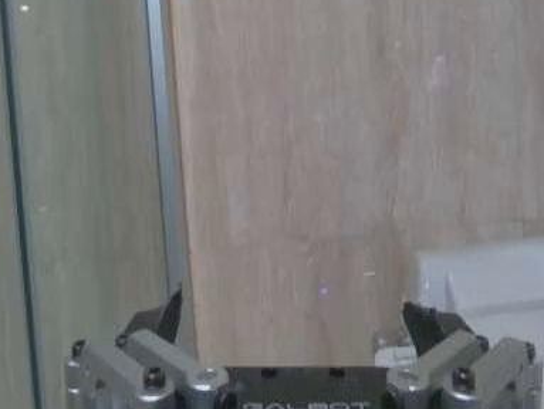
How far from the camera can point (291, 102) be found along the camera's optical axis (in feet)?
2.685

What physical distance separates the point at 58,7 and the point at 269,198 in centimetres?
46.1

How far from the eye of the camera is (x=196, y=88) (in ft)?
2.780

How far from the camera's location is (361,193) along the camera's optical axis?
0.802 meters

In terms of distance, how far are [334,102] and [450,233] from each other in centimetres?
25.9

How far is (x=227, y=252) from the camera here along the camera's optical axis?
84.8cm

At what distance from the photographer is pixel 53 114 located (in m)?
0.836

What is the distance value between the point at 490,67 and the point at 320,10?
0.976 feet

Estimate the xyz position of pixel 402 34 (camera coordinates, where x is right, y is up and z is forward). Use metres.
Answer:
(0.224, 0.219, 0.782)

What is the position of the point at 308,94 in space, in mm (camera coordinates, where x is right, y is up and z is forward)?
(64, 146, 813)

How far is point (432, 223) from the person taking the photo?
78.4cm

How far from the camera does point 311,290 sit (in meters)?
0.823

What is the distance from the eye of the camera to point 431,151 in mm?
780

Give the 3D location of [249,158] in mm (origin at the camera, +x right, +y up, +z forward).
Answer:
(-42, 62, 835)

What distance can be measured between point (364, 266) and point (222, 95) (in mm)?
342

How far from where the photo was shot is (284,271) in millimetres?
830

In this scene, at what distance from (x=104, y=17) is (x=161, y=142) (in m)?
0.199

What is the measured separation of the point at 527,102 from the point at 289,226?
0.430m
